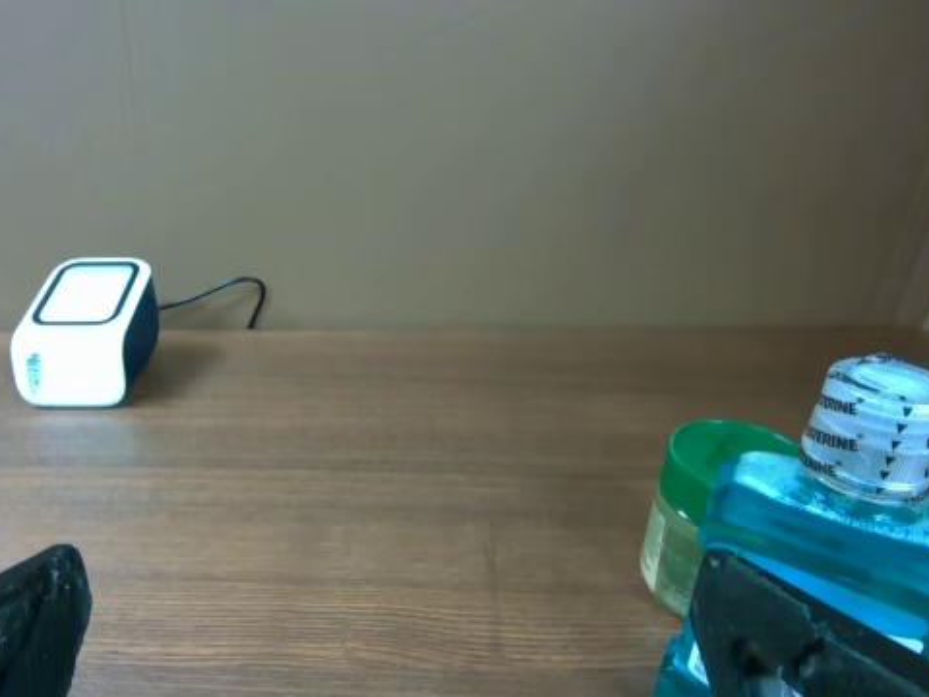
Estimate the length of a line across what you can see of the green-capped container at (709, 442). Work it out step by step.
Actual size ≈ 9.4 cm
Edges: (643, 575), (748, 425)
Size in pixels = √((748 − 643)² + (575 − 425)²) = 183 px
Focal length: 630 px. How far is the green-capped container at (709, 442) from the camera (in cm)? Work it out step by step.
Depth = focal length × actual size ÷ size in pixels = 630 × 9.4 ÷ 183 = 32.4 cm
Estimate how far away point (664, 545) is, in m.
0.306
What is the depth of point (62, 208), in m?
0.595
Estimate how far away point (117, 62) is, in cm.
54.0
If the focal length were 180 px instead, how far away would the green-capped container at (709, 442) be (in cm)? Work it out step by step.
Depth = focal length × actual size ÷ size in pixels = 180 × 9.4 ÷ 183 = 9.2 cm
